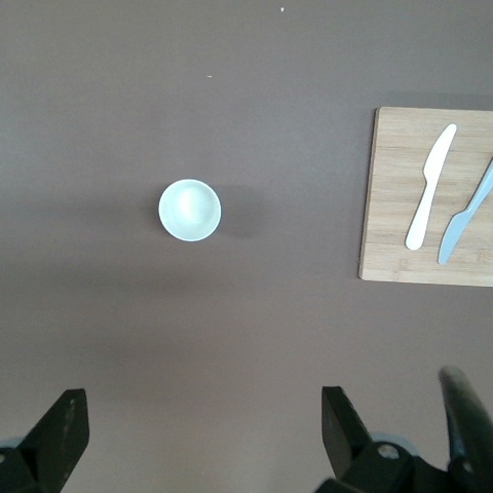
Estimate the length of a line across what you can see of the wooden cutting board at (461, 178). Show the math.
Real size ~ 23.6 cm
Edges: (457, 284), (465, 111)
Apparent size = sqrt((465 - 457)**2 + (284 - 111)**2) = 173 px
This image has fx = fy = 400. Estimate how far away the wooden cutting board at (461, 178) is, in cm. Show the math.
Depth = focal length * real size / apparent size = 400 * 23.6 / 173 = 54.6 cm
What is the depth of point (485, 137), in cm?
52.4
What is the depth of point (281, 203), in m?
0.56
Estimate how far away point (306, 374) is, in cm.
60.9
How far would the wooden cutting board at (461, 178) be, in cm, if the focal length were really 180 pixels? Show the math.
Depth = focal length * real size / apparent size = 180 * 23.6 / 173 = 24.6 cm
